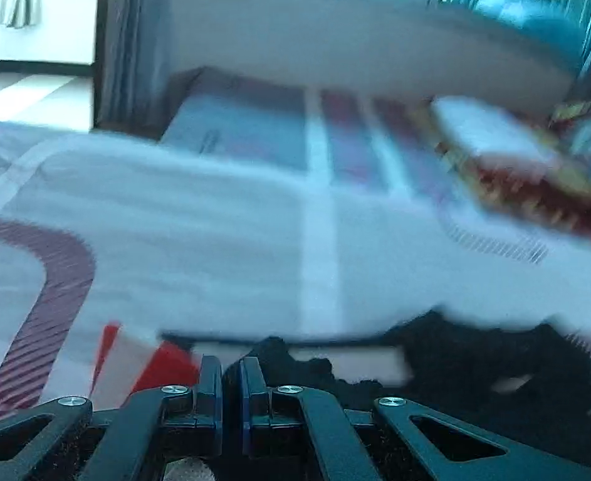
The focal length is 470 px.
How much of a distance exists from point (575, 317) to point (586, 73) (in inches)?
74.55

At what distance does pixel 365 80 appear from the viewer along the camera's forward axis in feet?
5.774

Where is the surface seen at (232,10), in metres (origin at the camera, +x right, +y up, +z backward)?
(-0.211, 0.861, -1.587)

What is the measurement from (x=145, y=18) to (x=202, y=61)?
28.2cm

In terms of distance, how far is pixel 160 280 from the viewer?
0.253m

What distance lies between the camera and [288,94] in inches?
63.72

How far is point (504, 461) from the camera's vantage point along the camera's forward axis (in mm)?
70

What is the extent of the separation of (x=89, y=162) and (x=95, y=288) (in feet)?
0.469

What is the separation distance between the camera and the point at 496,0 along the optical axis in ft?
7.064

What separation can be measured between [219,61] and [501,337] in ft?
5.387

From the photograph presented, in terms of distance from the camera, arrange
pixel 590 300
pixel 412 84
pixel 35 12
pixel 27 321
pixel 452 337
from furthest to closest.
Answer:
pixel 35 12 → pixel 412 84 → pixel 590 300 → pixel 452 337 → pixel 27 321

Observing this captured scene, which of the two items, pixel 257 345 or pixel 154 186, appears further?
pixel 154 186

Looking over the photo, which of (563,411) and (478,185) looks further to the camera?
(478,185)

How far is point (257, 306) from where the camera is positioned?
254 mm

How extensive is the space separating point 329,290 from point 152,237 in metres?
0.113

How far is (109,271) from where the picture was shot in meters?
0.247

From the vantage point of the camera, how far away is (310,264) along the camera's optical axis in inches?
11.67

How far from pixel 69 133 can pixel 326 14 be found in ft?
4.939

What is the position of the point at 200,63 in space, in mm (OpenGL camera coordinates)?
(-348, 680, -1670)

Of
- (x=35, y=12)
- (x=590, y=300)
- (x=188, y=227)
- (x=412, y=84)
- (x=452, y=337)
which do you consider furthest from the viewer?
(x=35, y=12)

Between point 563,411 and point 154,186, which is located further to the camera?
point 154,186

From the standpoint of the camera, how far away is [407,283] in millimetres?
304

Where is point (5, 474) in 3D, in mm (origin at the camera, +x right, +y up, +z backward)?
(-45, -37, -57)
